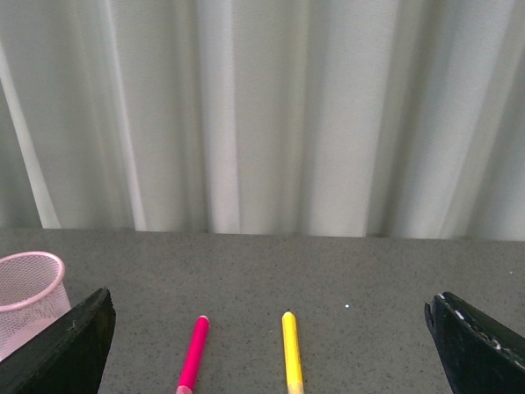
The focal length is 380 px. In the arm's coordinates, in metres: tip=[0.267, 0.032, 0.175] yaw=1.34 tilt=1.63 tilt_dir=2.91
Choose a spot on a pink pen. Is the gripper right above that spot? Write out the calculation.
Pink pen: pixel (193, 361)
Going straight down, the gripper lands: below the picture
Offset right in the picture ≈ -0.058 m
Offset up in the picture ≈ 0.202 m
Picture right, in the arm's axes = (cos(yaw), sin(yaw)) = (cos(1.34), sin(1.34)) = (0.229, 0.973)
Picture up, in the arm's axes = (-sin(yaw), cos(yaw)) = (-0.973, 0.229)
Move = offset right · picture right + offset up · picture up = -0.058 · (0.229, 0.973) + 0.202 · (-0.973, 0.229) = (-0.210, -0.010) m
New position = tip + move = (0.267, 0.032) + (-0.210, -0.010) = (0.057, 0.022) m
Distance to move = √((-0.210)² + (-0.010)²) = 0.210 m
Lined up (within 0.02 m)? 0.210 ≥ 0.02, so no
